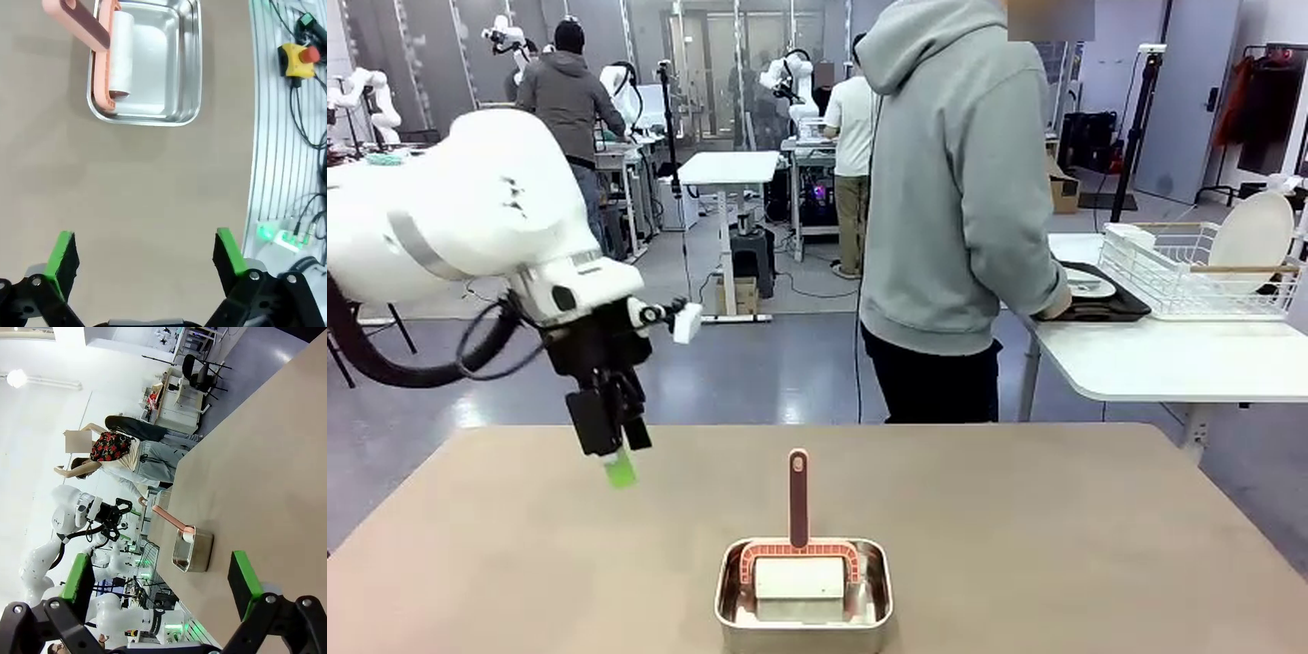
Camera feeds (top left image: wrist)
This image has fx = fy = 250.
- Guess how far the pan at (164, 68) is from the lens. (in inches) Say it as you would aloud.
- Thirteen inches
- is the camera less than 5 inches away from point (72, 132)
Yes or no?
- No
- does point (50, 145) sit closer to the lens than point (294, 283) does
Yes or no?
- No
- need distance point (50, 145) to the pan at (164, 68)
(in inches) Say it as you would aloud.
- Seven inches
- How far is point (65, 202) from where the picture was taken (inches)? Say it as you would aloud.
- Twelve inches
